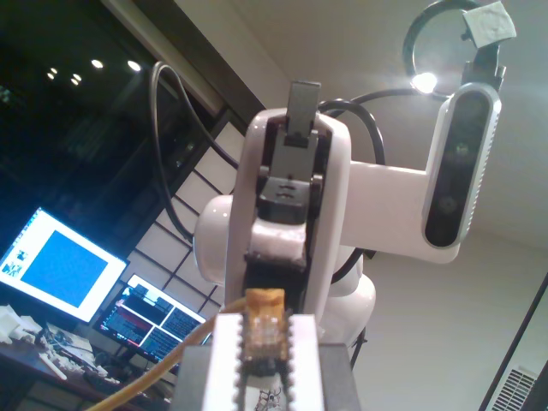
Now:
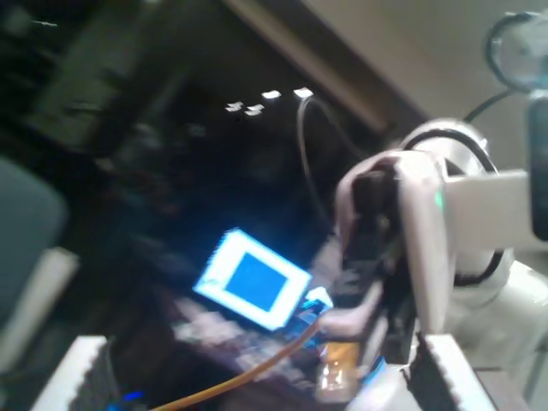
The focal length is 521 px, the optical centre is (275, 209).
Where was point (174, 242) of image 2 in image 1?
out of view
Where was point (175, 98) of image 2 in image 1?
out of view
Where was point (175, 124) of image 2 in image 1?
out of view
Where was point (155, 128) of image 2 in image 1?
out of view
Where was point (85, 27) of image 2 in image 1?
out of view
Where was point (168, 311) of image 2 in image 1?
out of view
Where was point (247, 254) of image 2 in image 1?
[56, 233]
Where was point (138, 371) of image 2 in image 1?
out of view
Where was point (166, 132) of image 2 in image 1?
out of view
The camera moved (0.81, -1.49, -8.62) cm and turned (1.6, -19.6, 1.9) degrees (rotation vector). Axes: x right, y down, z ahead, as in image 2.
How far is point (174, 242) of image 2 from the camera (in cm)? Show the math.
Match in image 1: out of view, so can't triangulate
Depth ≈ 298.7 cm
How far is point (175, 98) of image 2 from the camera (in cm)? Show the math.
Match in image 1: out of view, so can't triangulate
Depth ≈ 298.6 cm
